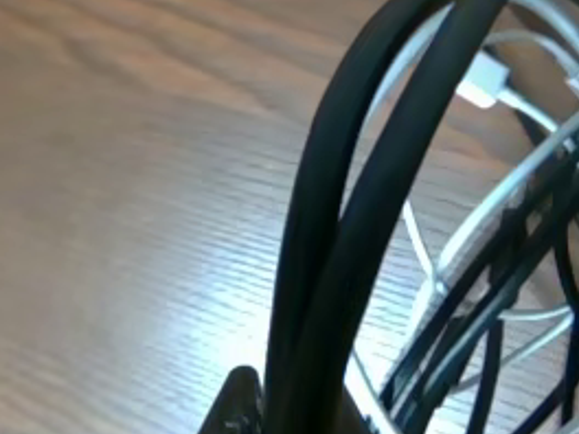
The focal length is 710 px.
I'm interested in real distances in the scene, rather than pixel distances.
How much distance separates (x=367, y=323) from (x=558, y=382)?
7.2cm

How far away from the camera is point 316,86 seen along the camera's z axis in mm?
273

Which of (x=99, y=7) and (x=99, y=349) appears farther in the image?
(x=99, y=349)

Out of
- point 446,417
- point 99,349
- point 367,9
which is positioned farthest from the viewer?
point 99,349

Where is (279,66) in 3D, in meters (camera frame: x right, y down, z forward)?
(-0.004, -0.059, 0.276)

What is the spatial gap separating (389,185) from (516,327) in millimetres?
206

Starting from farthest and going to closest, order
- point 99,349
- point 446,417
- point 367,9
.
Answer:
1. point 99,349
2. point 446,417
3. point 367,9

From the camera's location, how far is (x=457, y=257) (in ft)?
0.871

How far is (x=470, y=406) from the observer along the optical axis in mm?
279

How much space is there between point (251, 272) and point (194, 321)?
0.037 m

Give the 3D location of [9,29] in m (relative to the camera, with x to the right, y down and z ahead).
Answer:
(-0.127, -0.085, 0.314)

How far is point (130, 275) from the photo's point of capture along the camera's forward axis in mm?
319

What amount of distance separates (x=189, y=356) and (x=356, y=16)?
0.533 ft

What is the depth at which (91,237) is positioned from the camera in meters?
0.322

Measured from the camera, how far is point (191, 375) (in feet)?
1.049

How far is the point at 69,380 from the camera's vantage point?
344 mm

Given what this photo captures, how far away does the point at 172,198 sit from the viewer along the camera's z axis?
304mm

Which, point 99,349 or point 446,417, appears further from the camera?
point 99,349

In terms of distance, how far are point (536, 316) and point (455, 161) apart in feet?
0.205

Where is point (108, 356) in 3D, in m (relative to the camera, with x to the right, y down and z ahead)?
(-0.084, 0.064, 0.333)

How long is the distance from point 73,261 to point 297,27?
0.151 meters

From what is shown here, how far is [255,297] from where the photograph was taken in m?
0.300
